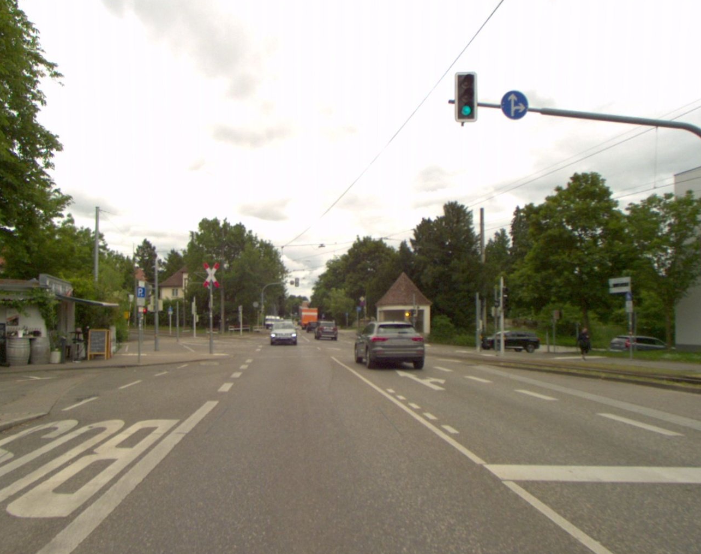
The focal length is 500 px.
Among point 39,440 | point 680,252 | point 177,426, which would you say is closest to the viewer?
point 39,440

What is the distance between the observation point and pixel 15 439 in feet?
21.4

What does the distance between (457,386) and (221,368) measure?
8.75 metres

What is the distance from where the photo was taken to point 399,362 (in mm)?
14680

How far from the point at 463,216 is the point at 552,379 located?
104ft

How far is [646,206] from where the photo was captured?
95.8 ft

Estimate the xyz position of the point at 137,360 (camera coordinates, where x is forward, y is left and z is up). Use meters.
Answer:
(19.75, 9.10, -3.51)

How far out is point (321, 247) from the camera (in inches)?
1433

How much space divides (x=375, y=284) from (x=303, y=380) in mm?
35731

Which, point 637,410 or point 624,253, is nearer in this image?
point 637,410

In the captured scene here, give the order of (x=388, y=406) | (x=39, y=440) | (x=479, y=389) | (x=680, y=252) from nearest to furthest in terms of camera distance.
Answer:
(x=39, y=440) → (x=388, y=406) → (x=479, y=389) → (x=680, y=252)

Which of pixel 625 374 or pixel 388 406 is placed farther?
pixel 625 374

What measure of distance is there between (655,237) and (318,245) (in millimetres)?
19755

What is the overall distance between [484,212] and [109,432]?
139 ft

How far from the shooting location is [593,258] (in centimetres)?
2861

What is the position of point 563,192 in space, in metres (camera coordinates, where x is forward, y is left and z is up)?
(31.57, -12.12, 4.73)

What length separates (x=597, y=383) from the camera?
44.7 feet

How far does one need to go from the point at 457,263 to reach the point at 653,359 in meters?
19.9

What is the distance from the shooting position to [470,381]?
14376mm

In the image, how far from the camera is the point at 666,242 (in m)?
26.6

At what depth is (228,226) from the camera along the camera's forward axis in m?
57.8

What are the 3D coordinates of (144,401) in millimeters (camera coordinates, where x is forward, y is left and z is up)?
(10026, 4486, -2686)

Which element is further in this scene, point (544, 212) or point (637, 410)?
point (544, 212)
